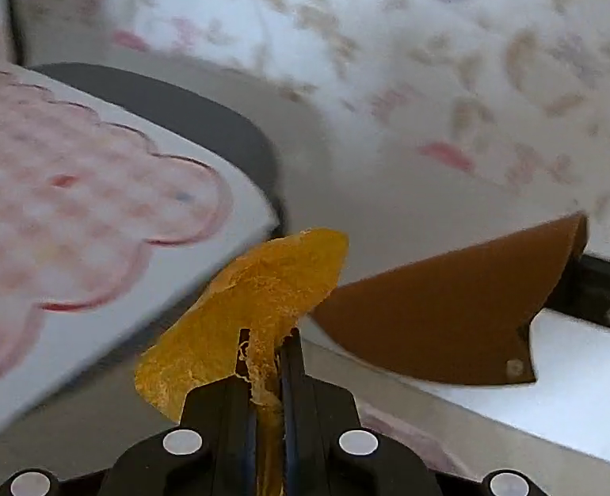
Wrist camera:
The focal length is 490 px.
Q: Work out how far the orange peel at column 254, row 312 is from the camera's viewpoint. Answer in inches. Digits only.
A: 4.0
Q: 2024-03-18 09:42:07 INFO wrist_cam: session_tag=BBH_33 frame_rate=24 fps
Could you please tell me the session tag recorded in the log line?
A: The session tag recorded in the log line is BBH_33.
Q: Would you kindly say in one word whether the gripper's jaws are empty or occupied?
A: Occupied
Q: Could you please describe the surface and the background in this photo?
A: The things are on a plain, pale greyish surface, with a white floral pattern behind it.
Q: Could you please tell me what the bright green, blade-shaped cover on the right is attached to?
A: The blade-shaped cover on the right is actually brown, not green, and it is next to a black handle.
